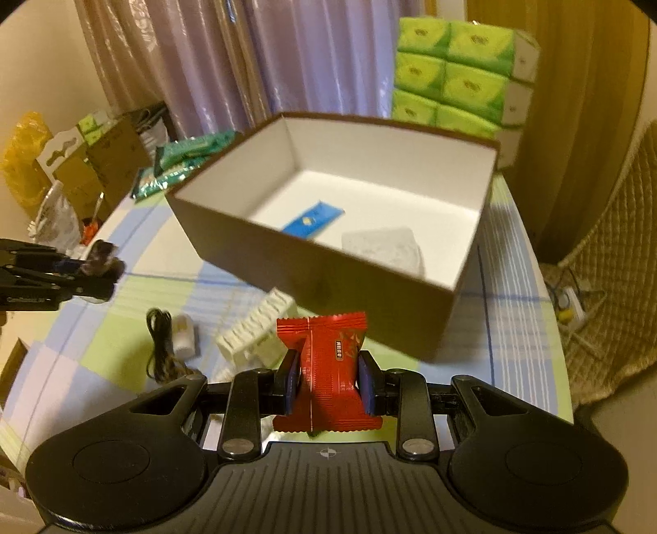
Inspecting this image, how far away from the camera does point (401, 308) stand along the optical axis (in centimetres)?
22.5

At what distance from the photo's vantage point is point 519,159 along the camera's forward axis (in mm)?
588

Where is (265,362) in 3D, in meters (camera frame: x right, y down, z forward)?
(-0.062, 0.077, 0.292)

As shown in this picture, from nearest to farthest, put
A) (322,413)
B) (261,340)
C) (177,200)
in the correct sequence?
(322,413) < (261,340) < (177,200)

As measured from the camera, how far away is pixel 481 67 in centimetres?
34.1

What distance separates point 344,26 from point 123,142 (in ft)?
3.599

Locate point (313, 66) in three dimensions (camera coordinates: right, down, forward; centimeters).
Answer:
(-6.9, -101.9, 118.0)

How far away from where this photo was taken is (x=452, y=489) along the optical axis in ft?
0.143

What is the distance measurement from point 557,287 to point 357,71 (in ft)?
3.924

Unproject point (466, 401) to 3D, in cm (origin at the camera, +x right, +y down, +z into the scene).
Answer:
(3.7, 3.1, 7.1)

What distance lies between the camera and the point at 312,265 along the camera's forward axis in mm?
248

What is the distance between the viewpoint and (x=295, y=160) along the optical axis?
1.654 feet

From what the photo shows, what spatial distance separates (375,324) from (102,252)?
25.9cm

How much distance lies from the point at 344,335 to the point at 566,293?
28.65 inches

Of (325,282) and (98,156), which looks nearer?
(325,282)

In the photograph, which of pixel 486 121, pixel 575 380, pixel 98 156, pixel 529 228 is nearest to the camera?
pixel 486 121

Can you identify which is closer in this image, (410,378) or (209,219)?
(410,378)

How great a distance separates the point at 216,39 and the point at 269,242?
56.68 inches

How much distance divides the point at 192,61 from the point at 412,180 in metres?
1.421

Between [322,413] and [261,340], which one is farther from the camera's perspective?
[261,340]

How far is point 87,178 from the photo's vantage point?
90.2 cm

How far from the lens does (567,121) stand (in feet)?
1.537

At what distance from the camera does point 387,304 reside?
0.233m
